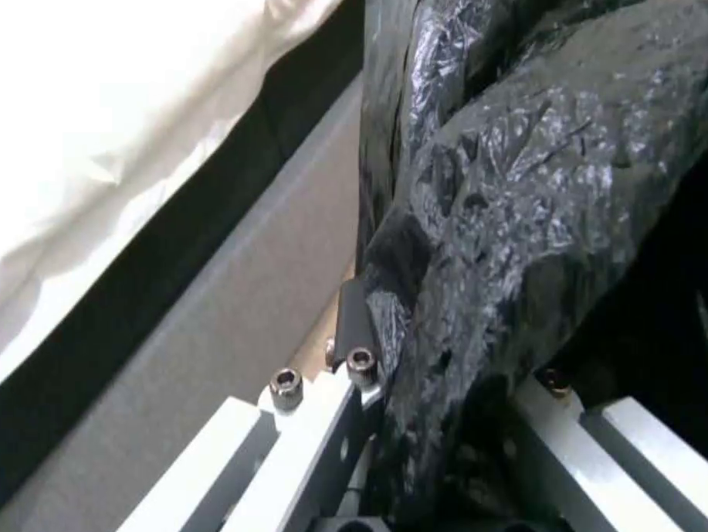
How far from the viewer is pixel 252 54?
1.456 ft

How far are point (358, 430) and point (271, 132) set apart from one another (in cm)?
49.5

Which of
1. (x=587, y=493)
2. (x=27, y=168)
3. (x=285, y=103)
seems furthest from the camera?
(x=285, y=103)

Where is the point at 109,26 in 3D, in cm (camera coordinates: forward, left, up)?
(30.9, 19.8, 14.5)

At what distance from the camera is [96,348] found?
0.37m

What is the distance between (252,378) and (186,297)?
13.2 centimetres

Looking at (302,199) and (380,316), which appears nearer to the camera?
(380,316)

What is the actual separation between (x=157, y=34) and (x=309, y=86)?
293 mm

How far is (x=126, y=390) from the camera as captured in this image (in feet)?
1.30

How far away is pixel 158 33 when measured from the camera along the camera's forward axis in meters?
0.34

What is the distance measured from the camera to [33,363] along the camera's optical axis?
32.5cm

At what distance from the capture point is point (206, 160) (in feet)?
1.46

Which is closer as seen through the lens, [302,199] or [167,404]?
[167,404]

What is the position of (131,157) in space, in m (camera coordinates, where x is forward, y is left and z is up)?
(0.335, 0.194, 0.071)

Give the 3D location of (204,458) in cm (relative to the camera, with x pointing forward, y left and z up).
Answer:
(7.3, 2.9, -2.8)

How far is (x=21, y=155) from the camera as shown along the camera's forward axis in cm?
26.5

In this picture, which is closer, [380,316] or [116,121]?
[380,316]

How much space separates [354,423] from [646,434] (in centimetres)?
5.7

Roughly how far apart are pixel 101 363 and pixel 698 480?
441mm

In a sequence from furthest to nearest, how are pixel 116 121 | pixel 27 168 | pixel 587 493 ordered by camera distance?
pixel 116 121 > pixel 27 168 > pixel 587 493

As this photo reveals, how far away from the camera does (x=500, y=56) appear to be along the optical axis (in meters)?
0.10

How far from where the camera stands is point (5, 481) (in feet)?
1.05

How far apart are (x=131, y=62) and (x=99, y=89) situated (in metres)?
0.03
